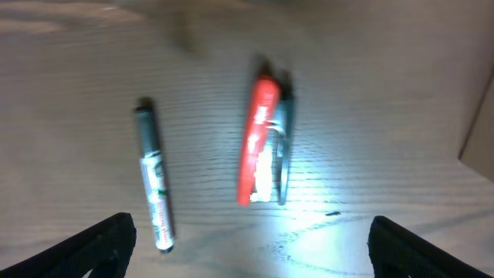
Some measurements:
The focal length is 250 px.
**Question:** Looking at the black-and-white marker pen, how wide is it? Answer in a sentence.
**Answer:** It's about 1.6 centimetres across.

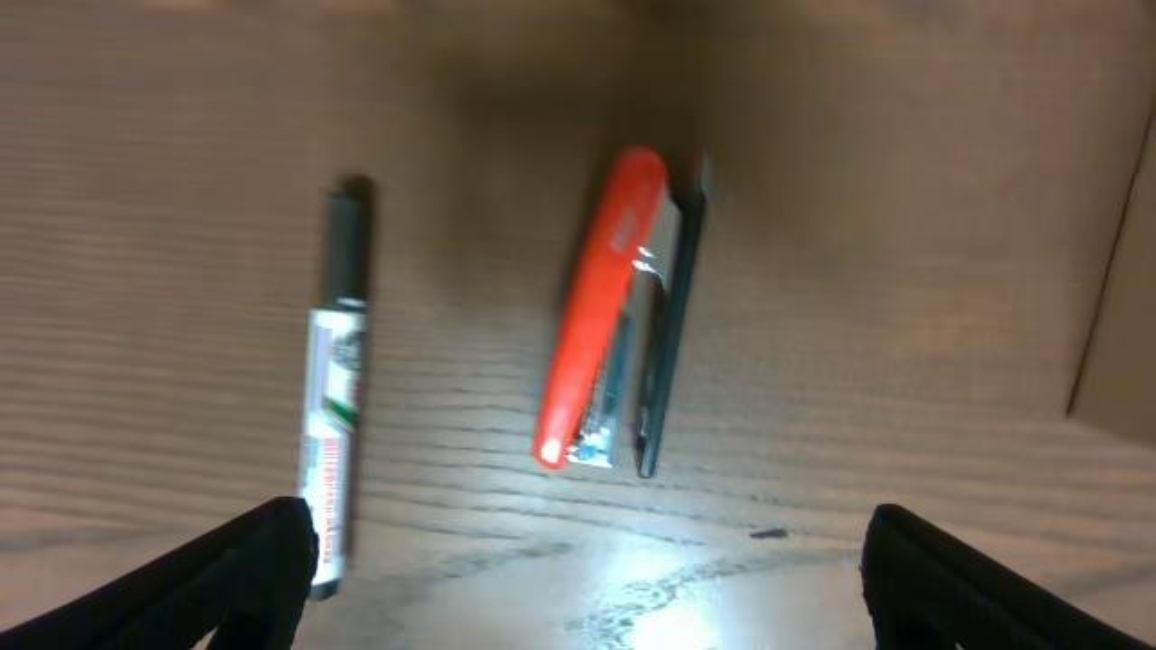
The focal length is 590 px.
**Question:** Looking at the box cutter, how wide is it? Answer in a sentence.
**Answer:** It's about 3.7 centimetres across.

